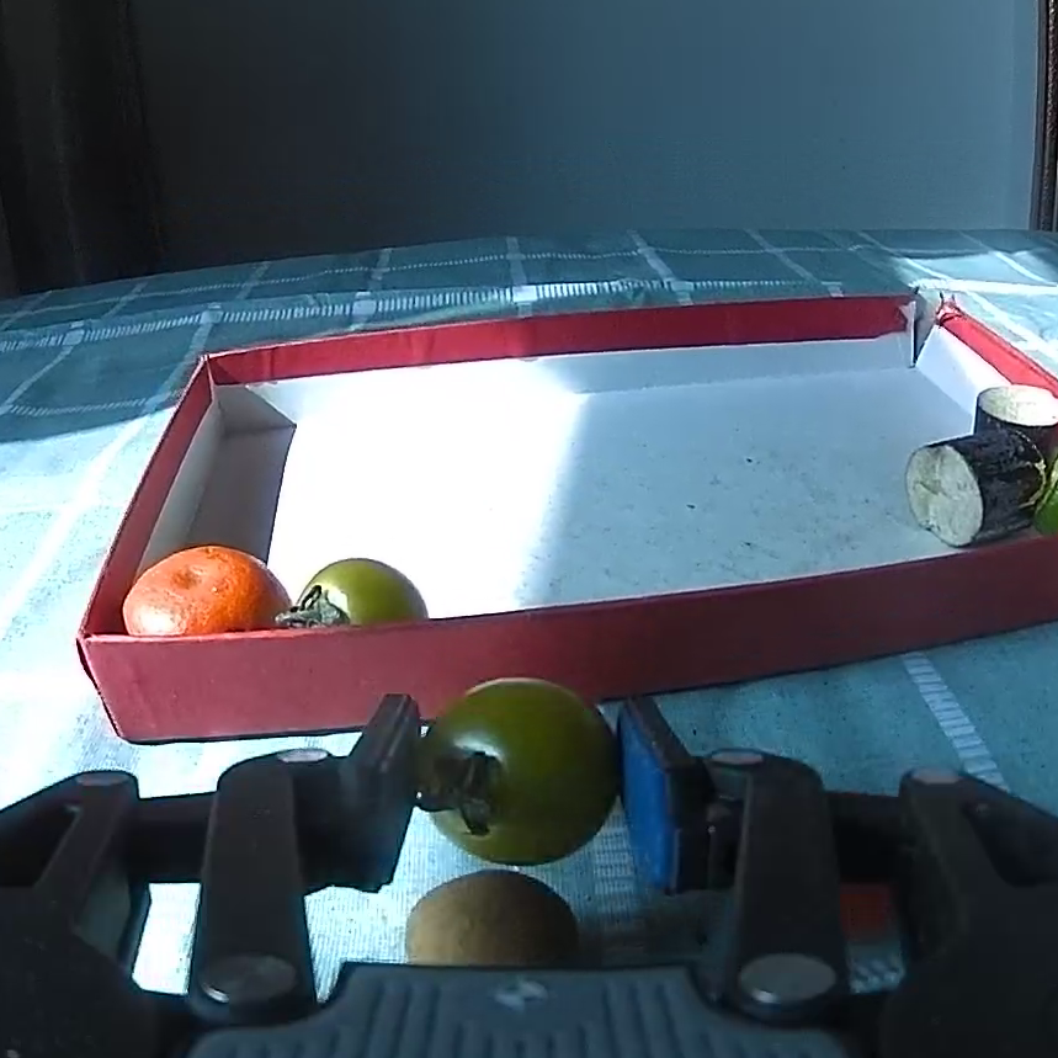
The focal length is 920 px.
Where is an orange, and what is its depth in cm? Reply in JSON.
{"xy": [206, 586], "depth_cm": 21.3}
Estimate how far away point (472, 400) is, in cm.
37.1
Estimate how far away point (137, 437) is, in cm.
37.2
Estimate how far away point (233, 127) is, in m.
1.203
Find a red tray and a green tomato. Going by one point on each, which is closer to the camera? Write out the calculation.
Red tray: at (774, 415), depth ~ 35.7 cm
Green tomato: at (533, 754), depth ~ 13.3 cm
Depths: 13.3 < 35.7
Answer: green tomato
